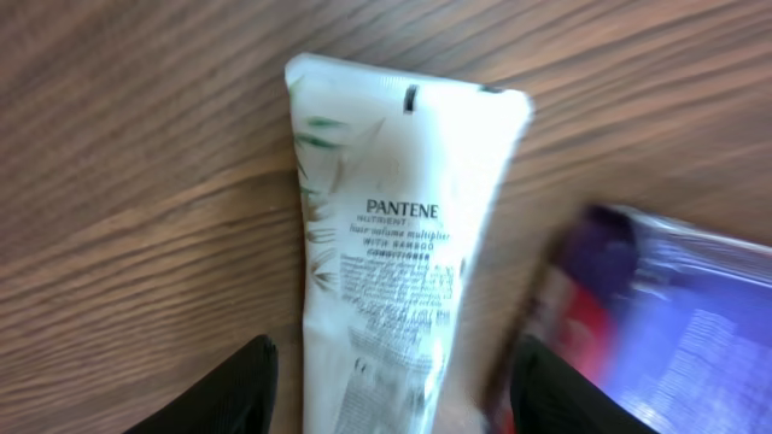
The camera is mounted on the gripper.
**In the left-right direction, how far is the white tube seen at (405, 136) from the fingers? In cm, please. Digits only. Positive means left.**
-0.6

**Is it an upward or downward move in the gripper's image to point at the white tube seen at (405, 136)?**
up

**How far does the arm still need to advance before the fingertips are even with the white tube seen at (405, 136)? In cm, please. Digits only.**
4.2

